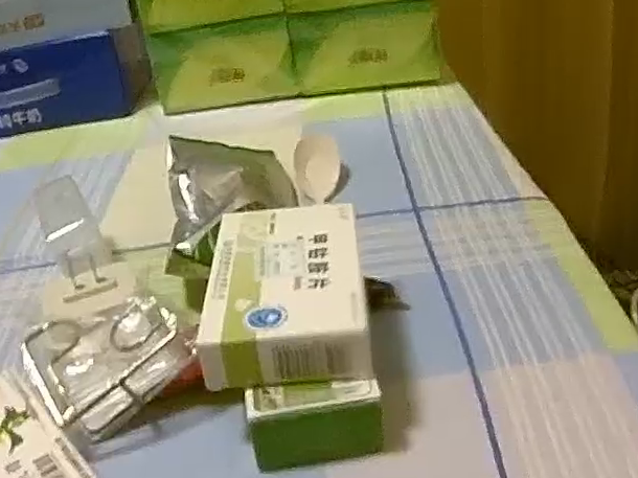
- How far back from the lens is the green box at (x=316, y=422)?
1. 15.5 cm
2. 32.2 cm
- 2.
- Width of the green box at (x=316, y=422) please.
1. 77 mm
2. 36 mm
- 2.
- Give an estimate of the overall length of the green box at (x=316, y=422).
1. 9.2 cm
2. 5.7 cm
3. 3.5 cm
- 2.
